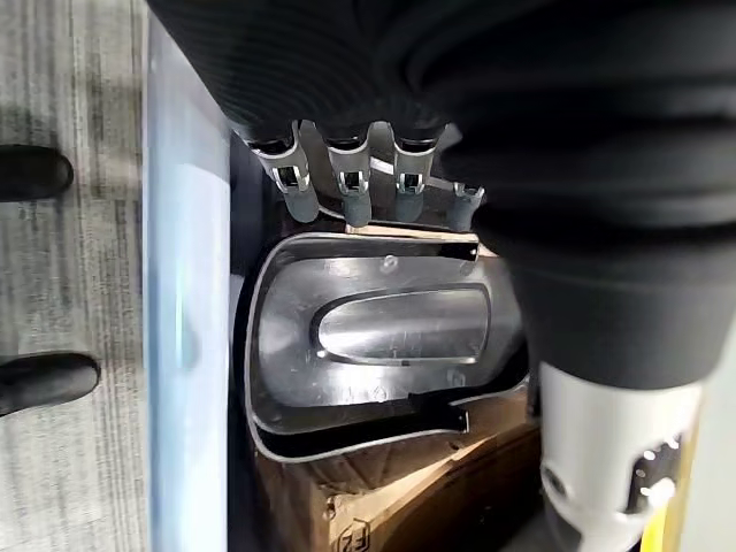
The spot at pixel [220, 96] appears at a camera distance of 8.4 cm.
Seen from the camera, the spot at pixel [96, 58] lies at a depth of 57.0 cm.
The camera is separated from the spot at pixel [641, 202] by 4.6 cm.
